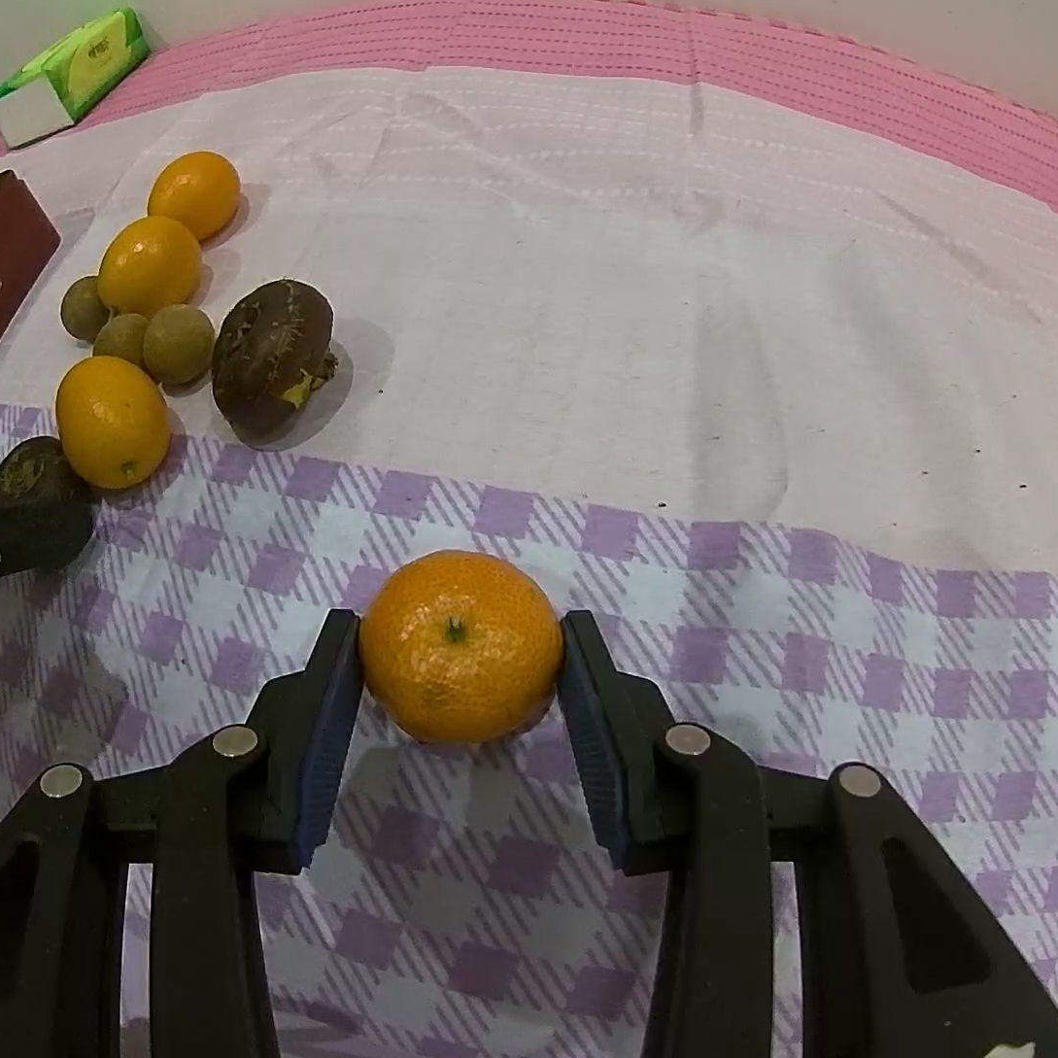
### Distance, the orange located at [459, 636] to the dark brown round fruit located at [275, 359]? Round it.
8 cm

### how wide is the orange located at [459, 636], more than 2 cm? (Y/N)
Y

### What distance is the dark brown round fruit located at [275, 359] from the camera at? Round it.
14 cm

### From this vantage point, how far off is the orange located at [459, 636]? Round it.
10 cm

